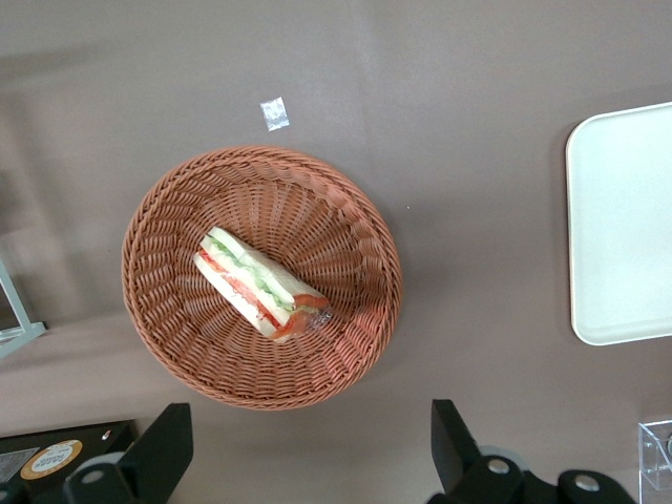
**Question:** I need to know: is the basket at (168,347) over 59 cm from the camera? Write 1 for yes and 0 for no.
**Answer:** 0

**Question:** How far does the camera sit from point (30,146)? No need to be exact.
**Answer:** about 46 cm

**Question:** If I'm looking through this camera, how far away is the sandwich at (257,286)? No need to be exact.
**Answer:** about 38 cm

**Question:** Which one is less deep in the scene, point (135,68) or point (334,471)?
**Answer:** point (135,68)

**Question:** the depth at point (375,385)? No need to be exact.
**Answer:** about 52 cm

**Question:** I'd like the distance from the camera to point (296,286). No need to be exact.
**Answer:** about 40 cm

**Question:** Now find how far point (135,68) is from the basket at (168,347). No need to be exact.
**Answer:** about 31 cm

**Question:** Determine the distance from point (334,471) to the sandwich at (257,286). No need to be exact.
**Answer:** about 33 cm

